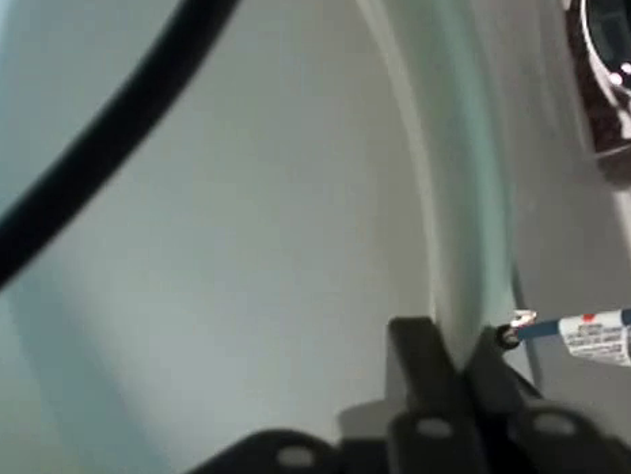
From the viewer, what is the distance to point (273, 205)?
200 mm

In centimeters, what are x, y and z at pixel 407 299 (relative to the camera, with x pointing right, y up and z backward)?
(1.7, -1.2, -18.3)

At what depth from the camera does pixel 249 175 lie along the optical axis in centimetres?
20.3

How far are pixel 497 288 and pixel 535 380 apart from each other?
0.548 metres

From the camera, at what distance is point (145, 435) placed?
0.762 feet

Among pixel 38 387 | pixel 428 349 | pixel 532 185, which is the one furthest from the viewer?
pixel 532 185

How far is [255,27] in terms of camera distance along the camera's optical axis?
19.4 cm

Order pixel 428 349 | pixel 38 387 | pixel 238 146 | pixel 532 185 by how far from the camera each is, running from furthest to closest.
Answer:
pixel 532 185 > pixel 38 387 > pixel 238 146 > pixel 428 349

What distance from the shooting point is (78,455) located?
0.235 m

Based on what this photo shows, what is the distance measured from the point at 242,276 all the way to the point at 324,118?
1.63 inches

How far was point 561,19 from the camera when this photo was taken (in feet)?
2.514

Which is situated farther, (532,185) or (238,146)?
(532,185)

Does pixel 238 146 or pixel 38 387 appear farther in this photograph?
pixel 38 387

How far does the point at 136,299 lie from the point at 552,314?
1.691 feet

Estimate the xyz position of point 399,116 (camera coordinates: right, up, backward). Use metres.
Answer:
(0.014, 0.021, -0.174)

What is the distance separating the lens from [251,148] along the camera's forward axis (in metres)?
0.201

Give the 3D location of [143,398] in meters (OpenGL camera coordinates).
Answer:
(-0.041, -0.038, -0.233)

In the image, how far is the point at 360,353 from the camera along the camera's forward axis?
0.633ft

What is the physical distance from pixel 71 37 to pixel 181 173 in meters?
0.042

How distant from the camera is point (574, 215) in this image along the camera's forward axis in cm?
72.4

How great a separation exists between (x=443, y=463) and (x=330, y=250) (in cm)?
8.0

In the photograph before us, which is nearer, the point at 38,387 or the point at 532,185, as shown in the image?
the point at 38,387
